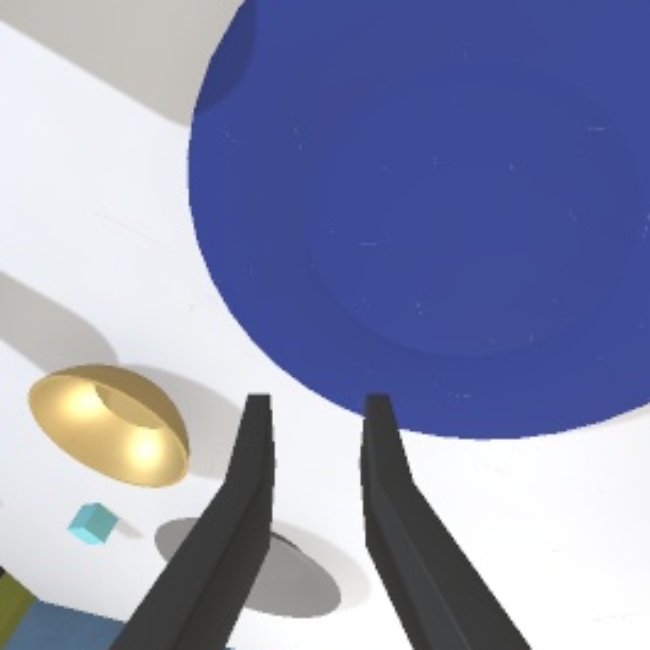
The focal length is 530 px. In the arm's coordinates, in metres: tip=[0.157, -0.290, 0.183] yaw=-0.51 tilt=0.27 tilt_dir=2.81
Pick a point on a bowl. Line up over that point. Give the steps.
Bowl: pixel (114, 423)
Spot straight below the gripper: (405, 173)
Error right in the picture ≈ -0.172 m
Error up in the picture ≈ -0.194 m
Picture right, in the arm's axes = (cos(yaw), sin(yaw)) = (cos(-0.51), sin(-0.51)) = (0.873, -0.488)
Picture up, in the arm's axes = (-sin(yaw), cos(yaw)) = (0.488, 0.873)
Move = error right × picture right + error up × picture up = -0.172 × (0.873, -0.488) + (-0.194) × (0.488, 0.873) = (-0.245, -0.085) m
New position = tip + move = (0.157, -0.290) + (-0.245, -0.085) = (-0.088, -0.375) m
Distance to move = √((-0.245)² + (-0.085)²) = 0.259 m
Already lined up (within 0.02 m)? 0.259 ≥ 0.02, so no
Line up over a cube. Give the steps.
Cube: pixel (94, 523)
Spot straight below the gripper: (405, 173)
Error right in the picture ≈ -0.229 m
Error up in the picture ≈ -0.341 m
Picture right, in the arm's axes = (cos(yaw), sin(yaw)) = (cos(-0.51), sin(-0.51)) = (0.873, -0.488)
Picture up, in the arm's axes = (-sin(yaw), cos(yaw)) = (0.488, 0.873)
Move = error right × picture right + error up × picture up = -0.229 × (0.873, -0.488) + (-0.341) × (0.488, 0.873) = (-0.366, -0.186) m
New position = tip + move = (0.157, -0.290) + (-0.366, -0.186) = (-0.209, -0.476) m
Distance to move = √((-0.366)² + (-0.186)²) = 0.411 m
Already lined up (within 0.02 m)? 0.411 ≥ 0.02, so no
